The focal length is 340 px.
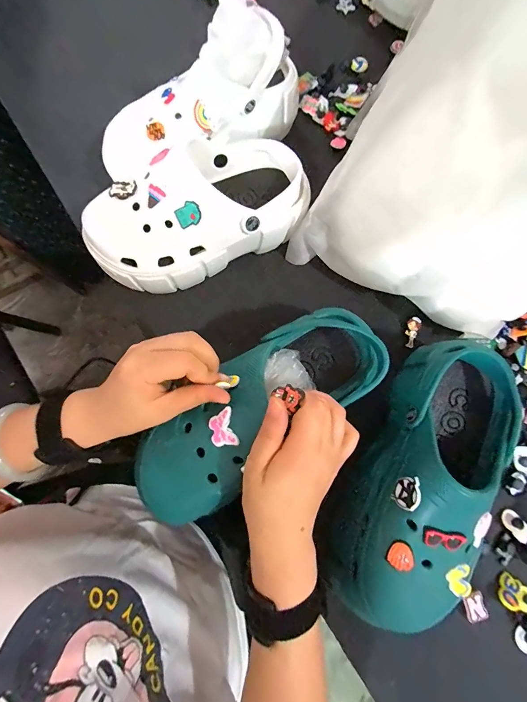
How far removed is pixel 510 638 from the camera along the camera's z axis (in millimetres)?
339

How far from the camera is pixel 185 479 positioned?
28.3 cm

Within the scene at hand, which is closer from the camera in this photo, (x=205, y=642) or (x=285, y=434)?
(x=285, y=434)

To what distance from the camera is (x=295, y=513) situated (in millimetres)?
247

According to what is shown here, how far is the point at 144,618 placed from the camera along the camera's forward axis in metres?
0.288

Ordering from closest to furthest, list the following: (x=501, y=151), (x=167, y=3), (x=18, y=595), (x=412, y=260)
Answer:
(x=18, y=595) → (x=501, y=151) → (x=412, y=260) → (x=167, y=3)

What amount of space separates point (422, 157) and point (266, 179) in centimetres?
16.3

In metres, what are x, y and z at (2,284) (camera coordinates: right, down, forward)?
(-0.805, -0.204, 1.032)

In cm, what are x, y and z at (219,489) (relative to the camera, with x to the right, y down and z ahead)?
(-3.7, 11.6, 28.1)

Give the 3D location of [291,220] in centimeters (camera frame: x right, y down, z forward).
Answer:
(3.1, -14.3, 37.3)

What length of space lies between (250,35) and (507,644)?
647 millimetres

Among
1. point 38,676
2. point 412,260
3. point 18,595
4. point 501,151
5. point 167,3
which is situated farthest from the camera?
point 167,3

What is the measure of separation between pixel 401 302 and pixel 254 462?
277mm

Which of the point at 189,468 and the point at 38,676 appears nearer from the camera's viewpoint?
the point at 38,676

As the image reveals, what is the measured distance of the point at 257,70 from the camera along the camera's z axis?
0.350m

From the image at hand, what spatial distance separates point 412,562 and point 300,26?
2.470ft

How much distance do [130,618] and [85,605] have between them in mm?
51

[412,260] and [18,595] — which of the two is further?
[412,260]

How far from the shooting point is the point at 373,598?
27.1 centimetres

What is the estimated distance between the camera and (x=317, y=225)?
371 millimetres

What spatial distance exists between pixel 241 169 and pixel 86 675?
0.454 metres

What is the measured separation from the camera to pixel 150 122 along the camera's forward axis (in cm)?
35.7

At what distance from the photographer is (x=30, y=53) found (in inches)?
20.08
